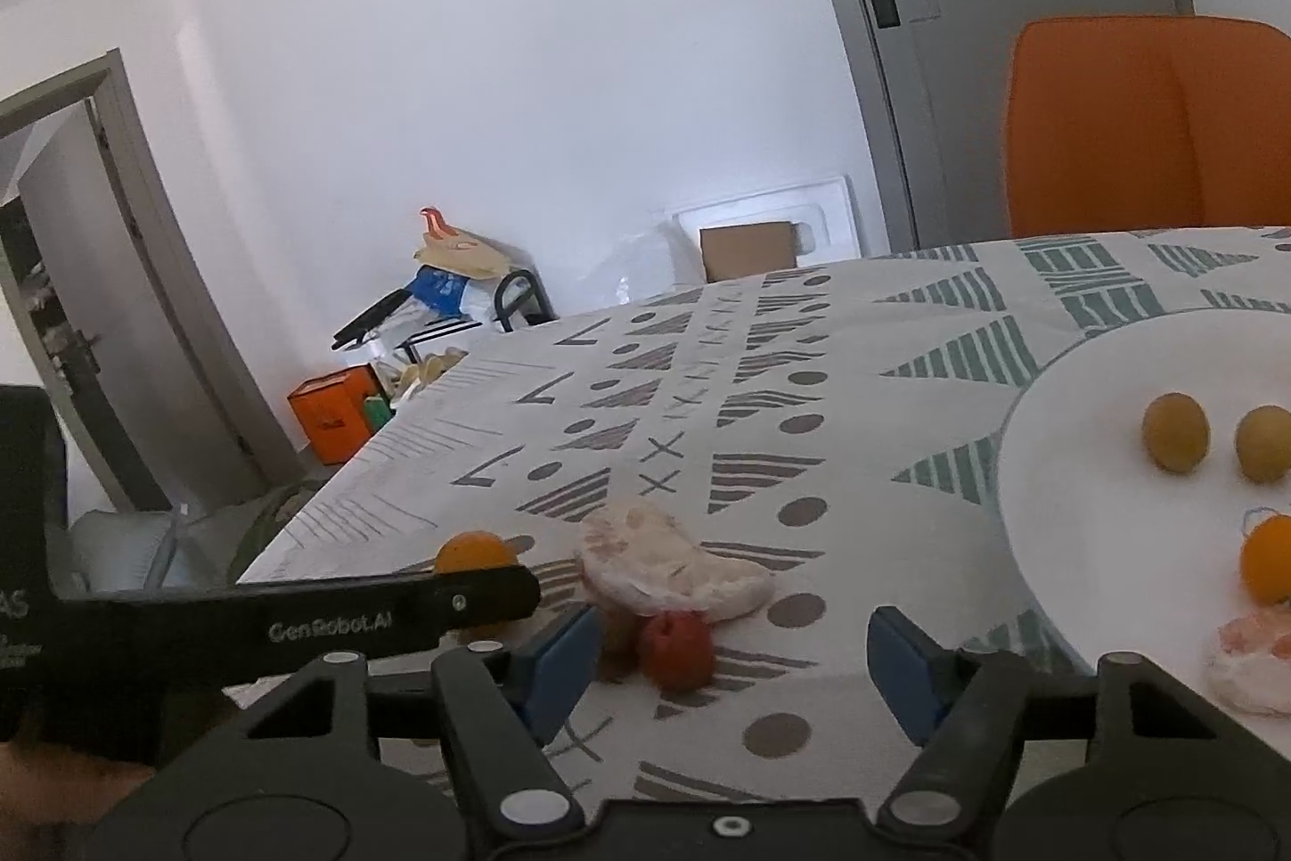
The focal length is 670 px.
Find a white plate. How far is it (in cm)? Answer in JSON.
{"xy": [1125, 553], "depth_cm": 17.1}
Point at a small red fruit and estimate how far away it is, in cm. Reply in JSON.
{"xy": [675, 642], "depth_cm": 19.1}
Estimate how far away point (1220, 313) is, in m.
0.21
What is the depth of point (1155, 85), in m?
0.51
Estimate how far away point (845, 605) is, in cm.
20.3
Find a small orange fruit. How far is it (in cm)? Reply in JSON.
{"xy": [1279, 553], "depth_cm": 13.4}
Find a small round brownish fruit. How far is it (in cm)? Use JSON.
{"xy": [1175, 425], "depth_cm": 18.9}
